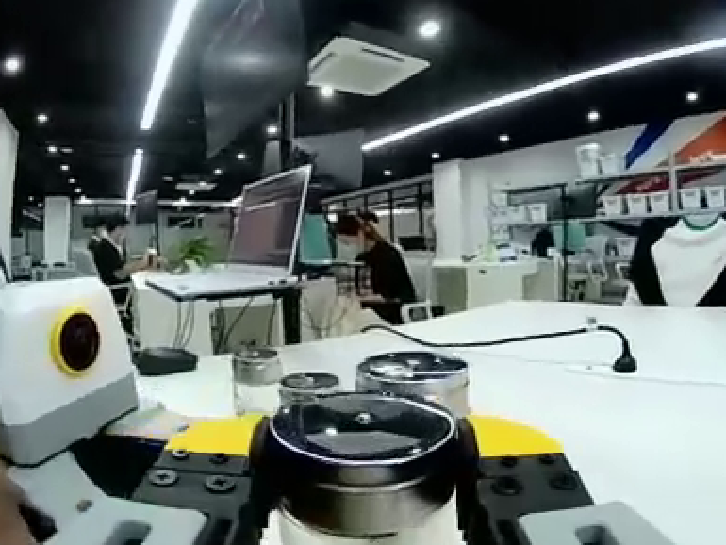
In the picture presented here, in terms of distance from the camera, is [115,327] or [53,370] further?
[115,327]

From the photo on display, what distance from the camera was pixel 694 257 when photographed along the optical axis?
2.788ft

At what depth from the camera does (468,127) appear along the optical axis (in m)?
5.194

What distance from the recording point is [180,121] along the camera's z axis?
4464 mm

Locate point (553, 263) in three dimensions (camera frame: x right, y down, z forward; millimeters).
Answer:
(2062, -74, 3967)

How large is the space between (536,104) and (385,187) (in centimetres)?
253.3

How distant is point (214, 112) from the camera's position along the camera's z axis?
3.432 feet

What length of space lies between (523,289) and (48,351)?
400.1 cm

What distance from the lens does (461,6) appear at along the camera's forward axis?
8.506ft

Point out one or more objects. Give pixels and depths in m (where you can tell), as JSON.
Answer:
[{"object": "black cable", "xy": [519, 338]}, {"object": "metal lid", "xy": [364, 453], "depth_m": 0.088}]

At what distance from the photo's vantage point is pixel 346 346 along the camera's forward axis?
739 mm

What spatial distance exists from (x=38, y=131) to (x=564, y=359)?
635.6 cm

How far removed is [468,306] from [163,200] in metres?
4.574

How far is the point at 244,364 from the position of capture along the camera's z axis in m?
0.323

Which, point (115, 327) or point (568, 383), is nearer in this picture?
point (115, 327)

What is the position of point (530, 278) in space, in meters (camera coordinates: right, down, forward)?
(1.715, 0.079, 3.823)

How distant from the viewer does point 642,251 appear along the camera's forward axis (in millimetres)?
1044

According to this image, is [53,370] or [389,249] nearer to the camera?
[53,370]
